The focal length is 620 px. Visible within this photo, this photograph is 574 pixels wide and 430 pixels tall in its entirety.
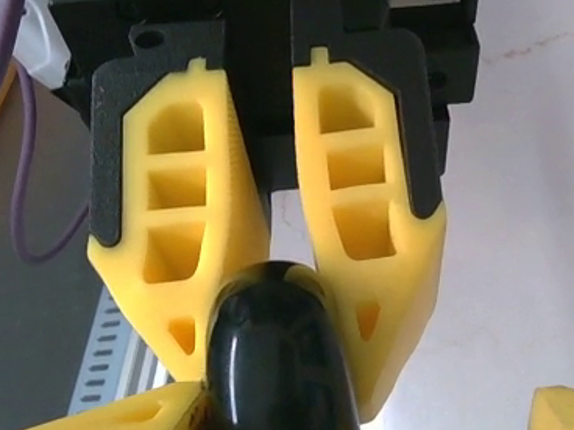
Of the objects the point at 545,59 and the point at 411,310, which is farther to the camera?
the point at 545,59

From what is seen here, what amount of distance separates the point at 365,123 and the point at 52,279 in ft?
1.555

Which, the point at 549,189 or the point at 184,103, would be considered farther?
the point at 549,189

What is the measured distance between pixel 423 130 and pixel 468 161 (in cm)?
29.9

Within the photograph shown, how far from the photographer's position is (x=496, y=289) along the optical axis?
34.0cm

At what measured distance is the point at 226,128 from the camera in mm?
114

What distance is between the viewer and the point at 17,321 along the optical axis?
53.1 cm

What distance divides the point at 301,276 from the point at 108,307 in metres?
0.423

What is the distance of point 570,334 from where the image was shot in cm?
30.8

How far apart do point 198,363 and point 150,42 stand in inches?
2.57

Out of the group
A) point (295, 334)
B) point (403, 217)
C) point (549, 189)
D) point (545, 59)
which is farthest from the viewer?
point (545, 59)

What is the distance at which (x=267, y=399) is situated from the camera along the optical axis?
82mm

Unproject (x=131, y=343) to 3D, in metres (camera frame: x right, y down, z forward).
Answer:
(-0.109, 0.092, 0.459)

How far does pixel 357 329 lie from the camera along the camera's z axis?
0.102 metres

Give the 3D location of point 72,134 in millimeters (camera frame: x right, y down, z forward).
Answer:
(-208, -79, 628)

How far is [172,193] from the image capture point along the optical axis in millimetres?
115

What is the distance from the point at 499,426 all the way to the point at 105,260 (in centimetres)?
26.0

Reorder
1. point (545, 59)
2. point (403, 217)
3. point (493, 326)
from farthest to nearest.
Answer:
1. point (545, 59)
2. point (493, 326)
3. point (403, 217)

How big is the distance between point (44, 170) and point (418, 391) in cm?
44.0

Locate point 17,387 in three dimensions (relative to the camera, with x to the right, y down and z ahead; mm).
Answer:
(-200, 129, 493)

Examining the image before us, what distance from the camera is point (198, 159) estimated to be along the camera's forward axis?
0.113 metres

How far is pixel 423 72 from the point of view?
111mm

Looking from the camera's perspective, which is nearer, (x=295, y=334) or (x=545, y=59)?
(x=295, y=334)
